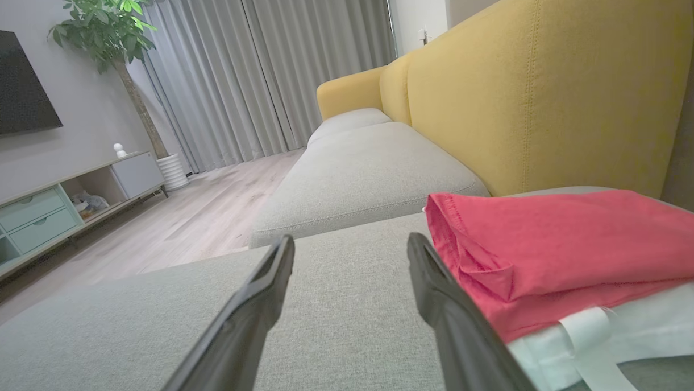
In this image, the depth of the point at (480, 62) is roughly 613 mm.
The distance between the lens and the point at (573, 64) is 448 mm.
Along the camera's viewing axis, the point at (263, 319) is 76 mm out.
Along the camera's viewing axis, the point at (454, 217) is 225 mm out.
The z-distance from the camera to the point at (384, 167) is 719 mm.
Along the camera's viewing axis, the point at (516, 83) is 498 mm out.
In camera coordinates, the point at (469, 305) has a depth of 71 mm.
